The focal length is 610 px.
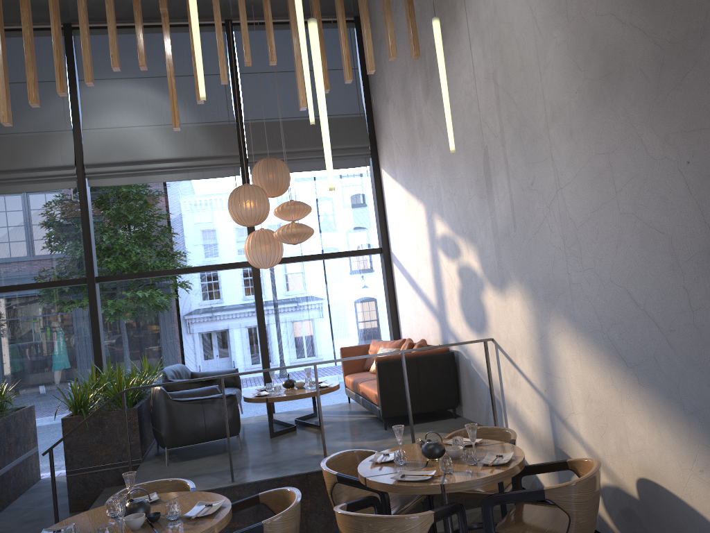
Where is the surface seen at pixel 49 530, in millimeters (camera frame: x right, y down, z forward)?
(-1737, 1501, 3498)

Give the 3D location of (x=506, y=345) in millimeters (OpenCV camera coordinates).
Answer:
(1277, 663, 5183)

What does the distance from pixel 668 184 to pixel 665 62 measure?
60 centimetres

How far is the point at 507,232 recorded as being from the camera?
16.2 ft

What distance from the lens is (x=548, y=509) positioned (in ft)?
12.5

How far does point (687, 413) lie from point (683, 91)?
5.27 feet

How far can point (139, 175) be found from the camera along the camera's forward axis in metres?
8.05

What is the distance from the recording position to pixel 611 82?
11.4 ft

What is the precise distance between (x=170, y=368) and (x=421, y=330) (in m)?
3.06

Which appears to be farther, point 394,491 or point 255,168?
point 255,168

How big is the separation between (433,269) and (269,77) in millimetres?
3736

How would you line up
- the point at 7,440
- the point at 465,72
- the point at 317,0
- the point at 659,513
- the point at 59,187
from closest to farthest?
1. the point at 659,513
2. the point at 465,72
3. the point at 317,0
4. the point at 7,440
5. the point at 59,187

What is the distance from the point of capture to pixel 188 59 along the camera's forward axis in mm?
8290

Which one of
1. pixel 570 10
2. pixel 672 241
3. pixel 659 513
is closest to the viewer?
pixel 672 241

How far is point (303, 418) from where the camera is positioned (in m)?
7.30

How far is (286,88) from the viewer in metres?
8.51

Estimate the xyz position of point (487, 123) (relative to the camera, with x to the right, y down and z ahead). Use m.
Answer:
(1.10, -1.18, 5.09)

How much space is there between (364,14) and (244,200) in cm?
228

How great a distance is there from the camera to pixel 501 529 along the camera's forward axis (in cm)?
359

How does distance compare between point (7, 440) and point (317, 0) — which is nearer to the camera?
point (317, 0)

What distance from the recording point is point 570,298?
4.12 metres

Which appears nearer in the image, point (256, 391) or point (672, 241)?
point (672, 241)

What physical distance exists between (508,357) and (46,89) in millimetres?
6659
